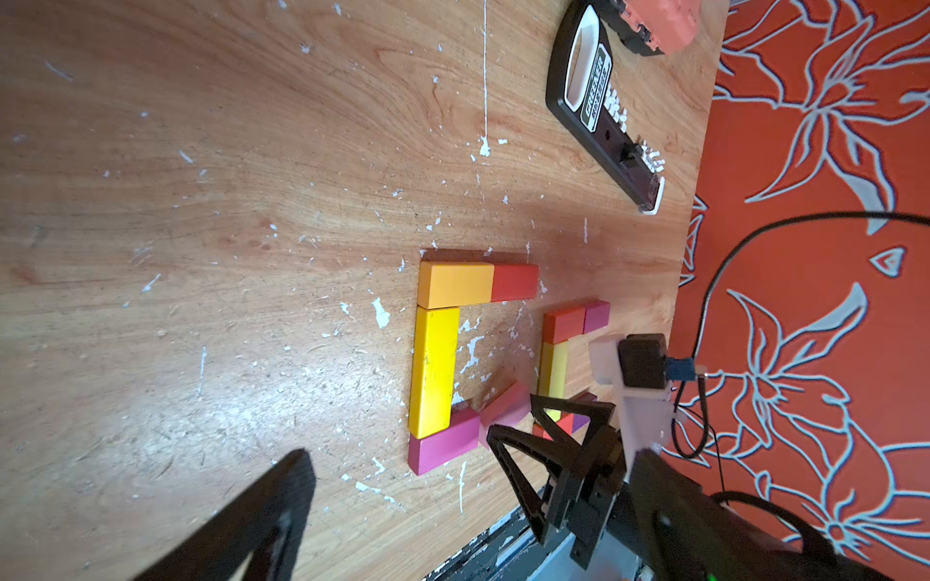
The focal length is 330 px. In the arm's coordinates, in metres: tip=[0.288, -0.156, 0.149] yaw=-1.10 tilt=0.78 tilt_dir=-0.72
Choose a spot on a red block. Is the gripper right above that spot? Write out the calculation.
Red block: pixel (515, 277)
Going straight down, the gripper lands at: (317, 338)
Gap right in the image ≈ 0.157 m
Gap up in the image ≈ 0.015 m
Image right, in the arm's axes = (cos(yaw), sin(yaw)) = (cos(-1.10), sin(-1.10)) = (0.454, -0.891)
Image up, in the arm's axes = (-sin(yaw), cos(yaw)) = (0.891, 0.454)
Move = gap right × image right + gap up × image up = 0.157 × (0.454, -0.891) + 0.015 × (0.891, 0.454) = (0.085, -0.133) m
New position = tip + move = (0.288, -0.156) + (0.085, -0.133) = (0.373, -0.289) m
Length of the move = √(0.085² + (-0.133)²) = 0.158 m
Lined up (within 0.02 m)? 0.158 ≥ 0.02, so no
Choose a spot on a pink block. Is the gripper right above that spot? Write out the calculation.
Pink block: pixel (431, 451)
Going straight down, the gripper lands at: (317, 338)
Gap right in the image ≈ 0.070 m
Gap up in the image ≈ -0.099 m
Image right, in the arm's axes = (cos(yaw), sin(yaw)) = (cos(-1.10), sin(-1.10)) = (0.454, -0.891)
Image up, in the arm's axes = (-sin(yaw), cos(yaw)) = (0.891, 0.454)
Move = gap right × image right + gap up × image up = 0.070 × (0.454, -0.891) + (-0.099) × (0.891, 0.454) = (-0.056, -0.107) m
New position = tip + move = (0.288, -0.156) + (-0.056, -0.107) = (0.232, -0.263) m
Length of the move = √((-0.056)² + (-0.107)²) = 0.121 m
Lined up (within 0.02 m)? 0.121 ≥ 0.02, so no
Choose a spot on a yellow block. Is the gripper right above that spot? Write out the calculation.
Yellow block: pixel (437, 323)
Going straight down, the gripper lands at: (317, 338)
Gap right in the image ≈ 0.076 m
Gap up in the image ≈ -0.005 m (measured in the arm's xy plane; from this camera angle, the point appears above the landing spot)
Image right, in the arm's axes = (cos(yaw), sin(yaw)) = (cos(-1.10), sin(-1.10)) = (0.454, -0.891)
Image up, in the arm's axes = (-sin(yaw), cos(yaw)) = (0.891, 0.454)
Move = gap right × image right + gap up × image up = 0.076 × (0.454, -0.891) + (-0.005) × (0.891, 0.454) = (0.030, -0.070) m
New position = tip + move = (0.288, -0.156) + (0.030, -0.070) = (0.318, -0.226) m
Length of the move = √(0.030² + (-0.070)²) = 0.076 m
Lined up (within 0.02 m)? 0.076 ≥ 0.02, so no
